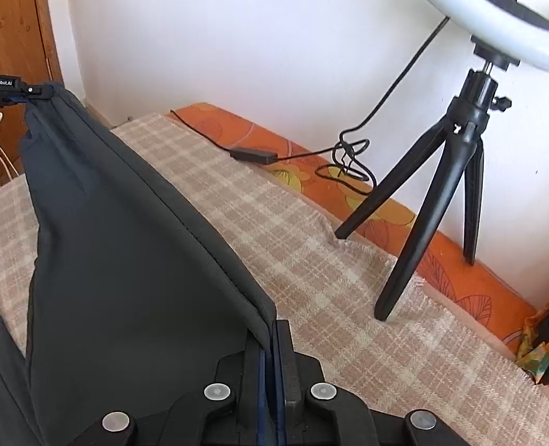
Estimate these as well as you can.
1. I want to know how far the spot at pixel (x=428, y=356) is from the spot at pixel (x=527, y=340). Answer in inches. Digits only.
4.8
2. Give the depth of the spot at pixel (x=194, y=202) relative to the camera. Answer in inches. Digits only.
13.5
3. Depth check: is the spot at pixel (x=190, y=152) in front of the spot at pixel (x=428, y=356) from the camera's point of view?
No.
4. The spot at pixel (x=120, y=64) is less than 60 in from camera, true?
Yes.
